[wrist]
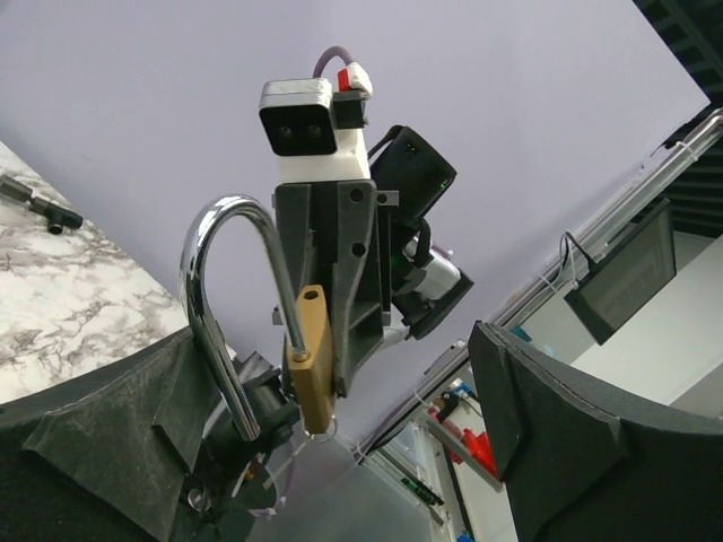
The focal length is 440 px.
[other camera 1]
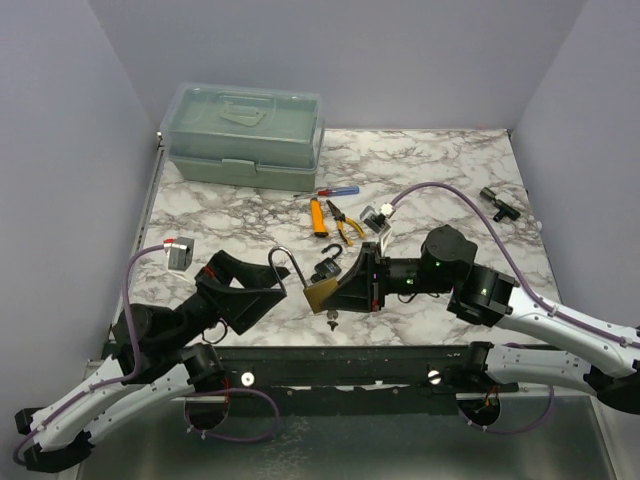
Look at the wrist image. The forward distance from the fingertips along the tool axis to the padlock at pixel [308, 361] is 0.9 centimeters.
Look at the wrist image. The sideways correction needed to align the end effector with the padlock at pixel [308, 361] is 1.6 centimeters to the left.
